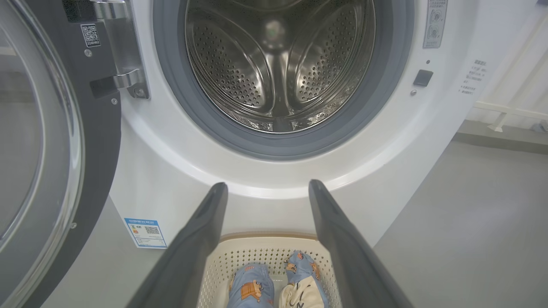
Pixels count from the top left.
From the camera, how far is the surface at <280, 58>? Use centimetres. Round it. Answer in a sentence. It's about 59 cm away.
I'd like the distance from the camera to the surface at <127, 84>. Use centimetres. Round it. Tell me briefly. 26 cm.
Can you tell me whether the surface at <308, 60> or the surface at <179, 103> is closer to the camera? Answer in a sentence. Pretty sure it's the surface at <179, 103>.
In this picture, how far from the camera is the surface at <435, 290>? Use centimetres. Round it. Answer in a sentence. It's roughly 53 cm from the lens.
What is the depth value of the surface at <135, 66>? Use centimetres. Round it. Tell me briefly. Roughly 27 cm from the viewpoint.
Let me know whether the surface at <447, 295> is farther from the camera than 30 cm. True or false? True.
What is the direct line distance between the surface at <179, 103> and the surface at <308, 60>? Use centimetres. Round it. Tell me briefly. 43 cm
